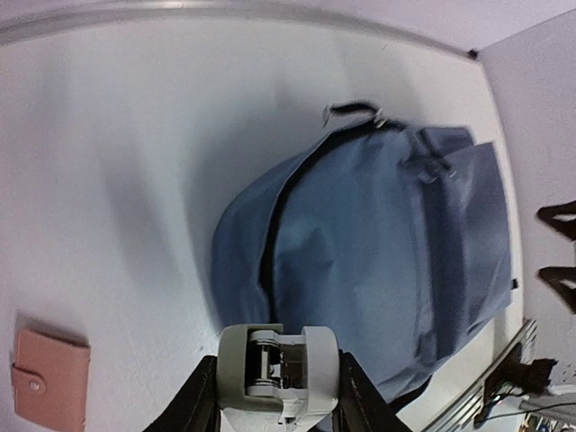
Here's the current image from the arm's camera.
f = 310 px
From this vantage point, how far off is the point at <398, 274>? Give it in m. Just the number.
0.276
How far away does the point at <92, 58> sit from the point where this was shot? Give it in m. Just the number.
0.262
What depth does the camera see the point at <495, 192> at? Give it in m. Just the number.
0.327
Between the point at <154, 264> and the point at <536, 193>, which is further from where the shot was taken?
point at <536, 193>
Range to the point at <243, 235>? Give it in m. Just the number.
0.243
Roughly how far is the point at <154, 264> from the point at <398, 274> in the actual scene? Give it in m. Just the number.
0.236
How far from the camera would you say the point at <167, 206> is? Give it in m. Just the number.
0.290
